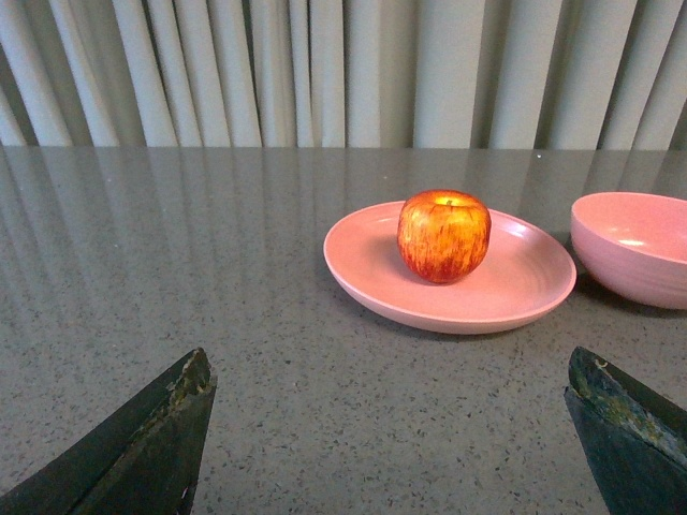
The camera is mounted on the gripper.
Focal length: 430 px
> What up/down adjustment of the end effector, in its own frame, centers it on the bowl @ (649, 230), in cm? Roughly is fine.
9 down
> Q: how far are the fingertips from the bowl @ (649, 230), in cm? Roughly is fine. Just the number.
38
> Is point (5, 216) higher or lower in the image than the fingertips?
higher
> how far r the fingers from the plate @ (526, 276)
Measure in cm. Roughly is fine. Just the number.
28
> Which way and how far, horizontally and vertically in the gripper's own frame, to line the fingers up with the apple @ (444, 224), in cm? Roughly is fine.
6 right and 6 down
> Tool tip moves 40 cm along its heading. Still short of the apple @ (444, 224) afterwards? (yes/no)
no
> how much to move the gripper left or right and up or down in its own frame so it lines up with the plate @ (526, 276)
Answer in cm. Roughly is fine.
14 right and 11 down
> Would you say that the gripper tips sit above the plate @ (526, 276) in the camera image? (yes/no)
no
